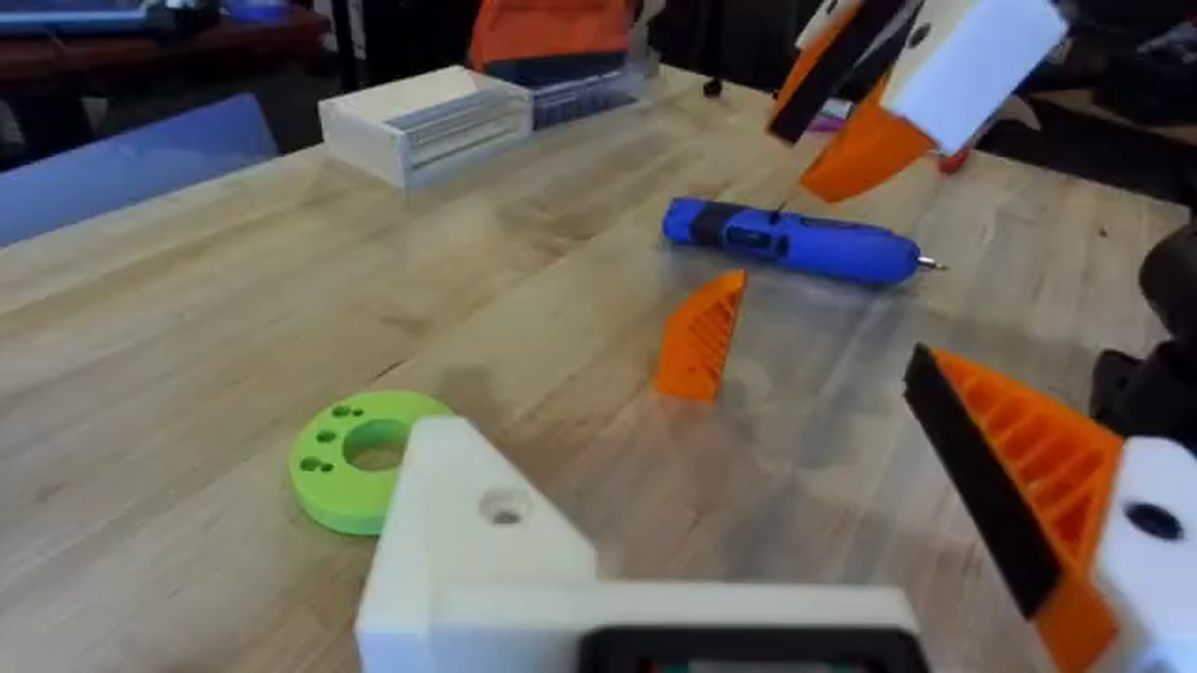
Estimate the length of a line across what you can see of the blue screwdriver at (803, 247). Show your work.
True span ≈ 4.3 cm
Edges: (799, 270), (809, 217)
Span in pixels = √((809 - 799)² + (270 - 217)²) = 54 px
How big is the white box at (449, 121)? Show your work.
True span ≈ 20.9 cm
Edges: (331, 153), (530, 100)
Span in pixels = √((530 - 331)² + (153 - 100)²) = 206 px
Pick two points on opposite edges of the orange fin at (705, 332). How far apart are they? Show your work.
True span ≈ 3.7 cm
Edges: (668, 323), (730, 339)
Span in pixels = √((730 - 668)² + (339 - 323)²) = 64 px
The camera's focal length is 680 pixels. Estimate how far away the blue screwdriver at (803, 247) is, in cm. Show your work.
Distance = focal length × true span / span in pixels = 680 × 4.3 / 54 = 54.1 cm
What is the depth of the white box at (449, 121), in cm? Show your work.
Distance = focal length × true span / span in pixels = 680 × 20.9 / 206 = 69.0 cm
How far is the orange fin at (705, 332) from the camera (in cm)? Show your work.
Distance = focal length × true span / span in pixels = 680 × 3.7 / 64 = 39.3 cm
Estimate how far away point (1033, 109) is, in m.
1.370
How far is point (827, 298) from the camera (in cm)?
53.7
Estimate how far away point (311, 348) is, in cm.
43.8
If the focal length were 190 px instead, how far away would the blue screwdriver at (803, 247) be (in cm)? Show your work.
Distance = focal length × true span / span in pixels = 190 × 4.3 / 54 = 15.1 cm
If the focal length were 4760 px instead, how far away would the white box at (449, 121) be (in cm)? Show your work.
Distance = focal length × true span / span in pixels = 4760 × 20.9 / 206 = 482.9 cm
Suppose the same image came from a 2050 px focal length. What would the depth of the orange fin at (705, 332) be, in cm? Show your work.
Distance = focal length × true span / span in pixels = 2050 × 3.7 / 64 = 118.5 cm
